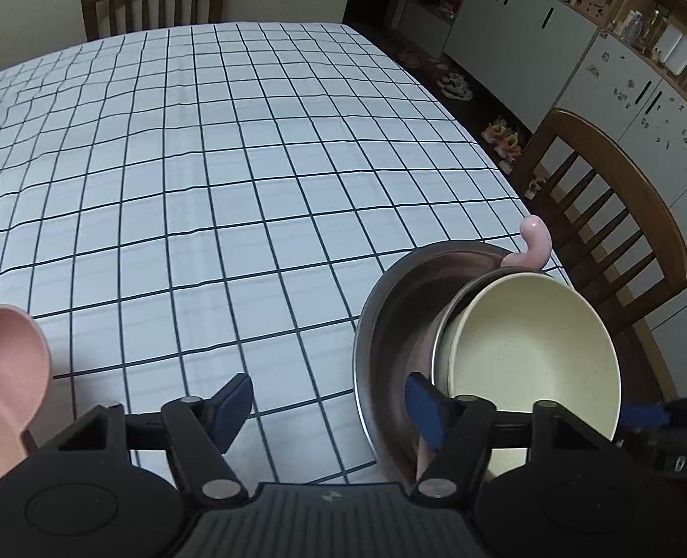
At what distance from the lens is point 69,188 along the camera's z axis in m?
0.245

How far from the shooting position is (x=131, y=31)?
0.834 m

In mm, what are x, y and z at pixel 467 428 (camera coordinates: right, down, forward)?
(31, 36, 81)

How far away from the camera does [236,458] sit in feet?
0.581

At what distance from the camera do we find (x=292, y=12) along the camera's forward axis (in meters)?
1.035

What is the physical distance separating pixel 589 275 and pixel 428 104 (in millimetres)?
531

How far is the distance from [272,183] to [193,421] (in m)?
0.242

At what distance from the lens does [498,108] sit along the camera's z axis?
209.7 centimetres

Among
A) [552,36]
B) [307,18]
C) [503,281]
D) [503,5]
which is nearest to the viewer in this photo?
[503,281]

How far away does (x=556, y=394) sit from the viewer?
18.4cm

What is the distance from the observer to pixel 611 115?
4.286 ft

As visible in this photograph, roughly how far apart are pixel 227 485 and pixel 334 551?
25 mm

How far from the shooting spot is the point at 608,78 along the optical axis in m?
1.245

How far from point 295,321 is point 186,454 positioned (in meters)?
0.164

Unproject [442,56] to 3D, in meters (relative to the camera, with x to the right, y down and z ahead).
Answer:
(0.724, -1.613, 2.259)

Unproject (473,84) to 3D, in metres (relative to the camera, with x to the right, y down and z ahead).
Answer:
(0.889, -1.322, 2.149)

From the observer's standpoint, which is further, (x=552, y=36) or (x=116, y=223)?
(x=552, y=36)

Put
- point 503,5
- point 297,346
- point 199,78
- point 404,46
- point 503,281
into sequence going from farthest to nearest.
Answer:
1. point 404,46
2. point 503,5
3. point 199,78
4. point 297,346
5. point 503,281

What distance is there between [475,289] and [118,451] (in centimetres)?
16.2

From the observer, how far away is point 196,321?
0.215 metres

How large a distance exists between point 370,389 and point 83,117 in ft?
1.292

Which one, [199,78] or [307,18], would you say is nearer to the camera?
[199,78]

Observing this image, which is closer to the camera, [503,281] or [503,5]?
[503,281]
